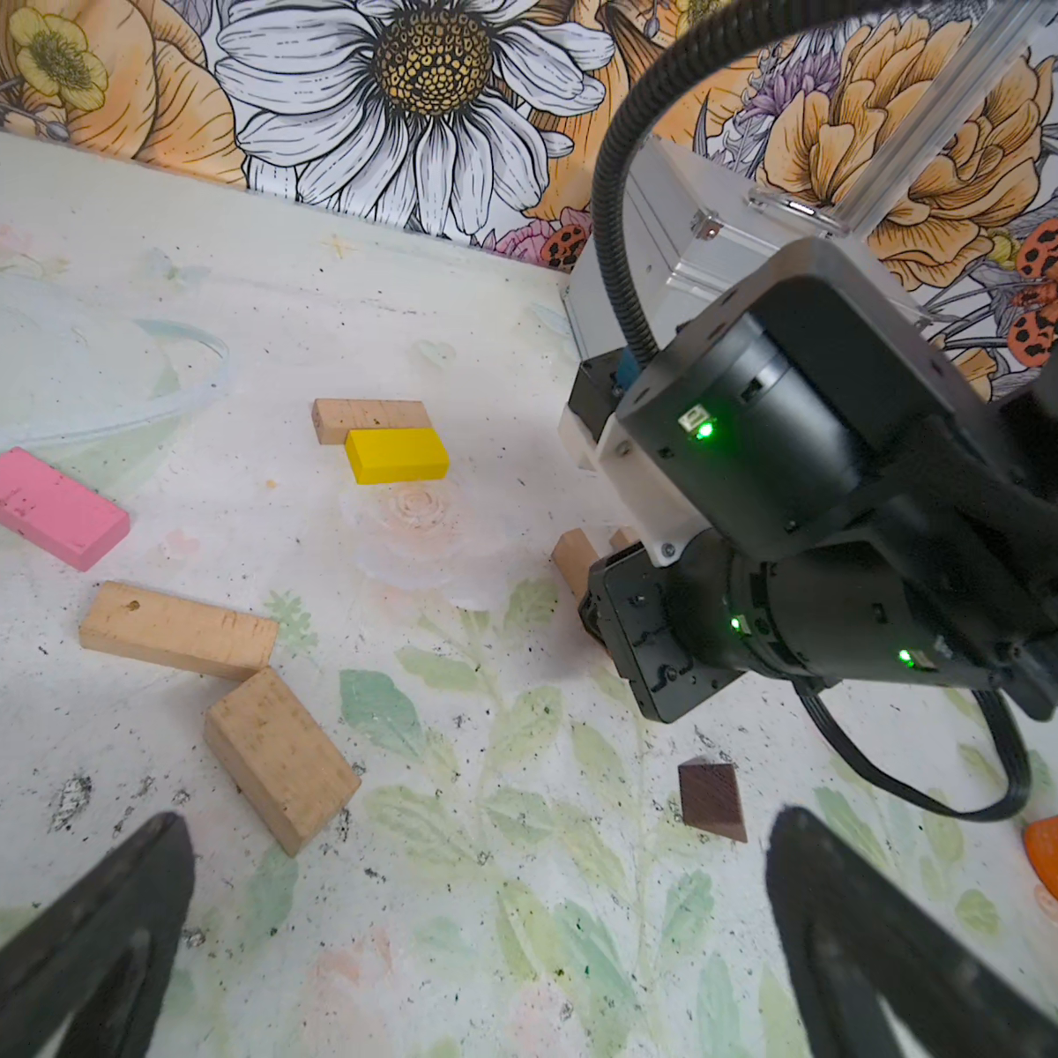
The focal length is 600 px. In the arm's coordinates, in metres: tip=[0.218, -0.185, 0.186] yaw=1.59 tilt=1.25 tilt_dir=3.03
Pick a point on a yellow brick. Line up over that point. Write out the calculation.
Yellow brick: pixel (384, 453)
Where the gripper would land: (288, 1001)
Gap right in the picture ≈ 0.000 m
Gap up in the picture ≈ 0.251 m
Picture right, in the arm's axes = (cos(yaw), sin(yaw)) = (cos(1.59), sin(1.59)) = (-0.019, 1.000)
Picture up, in the arm's axes = (-sin(yaw), cos(yaw)) = (-1.000, -0.019)
Move = gap right × picture right + gap up × picture up = 0.000 × (-0.019, 1.000) + 0.251 × (-1.000, -0.019) = (-0.251, -0.005) m
Goal = tip + move = (0.218, -0.185) + (-0.251, -0.005) = (-0.033, -0.190) m
Distance to move = √((-0.251)² + (-0.005)²) = 0.251 m
Lined up to begin with (within 0.02 m)? 0.251 ≥ 0.02, so no
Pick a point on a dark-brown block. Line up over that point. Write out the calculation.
Dark-brown block: pixel (713, 813)
Where the gripper would land: (288, 1001)
Gap right in the picture ≈ 0.199 m
Gap up in the picture ≈ 0.078 m
Picture right, in the arm's axes = (cos(yaw), sin(yaw)) = (cos(1.59), sin(1.59)) = (-0.019, 1.000)
Picture up, in the arm's axes = (-sin(yaw), cos(yaw)) = (-1.000, -0.019)
Move = gap right × picture right + gap up × picture up = 0.199 × (-0.019, 1.000) + 0.078 × (-1.000, -0.019) = (-0.082, 0.198) m
Goal = tip + move = (0.218, -0.185) + (-0.082, 0.198) = (0.136, 0.013) m
Distance to move = √((-0.082)² + 0.198²) = 0.214 m
Lined up to begin with (within 0.02 m)? 0.214 ≥ 0.02, so no
